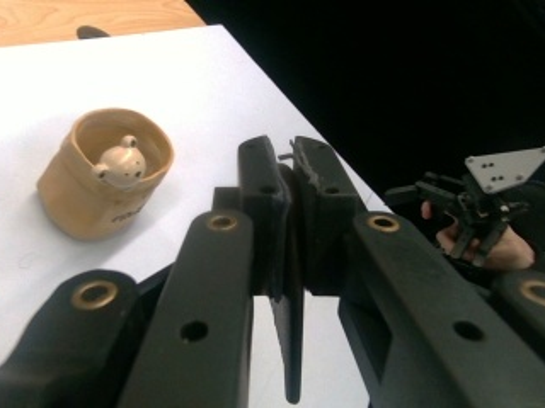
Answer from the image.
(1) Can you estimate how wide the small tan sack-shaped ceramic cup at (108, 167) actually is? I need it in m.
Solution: 0.068 m.
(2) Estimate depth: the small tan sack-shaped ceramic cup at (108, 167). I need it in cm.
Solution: 22.7 cm.
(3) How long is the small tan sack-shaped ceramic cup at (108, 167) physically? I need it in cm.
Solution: 10.7 cm.
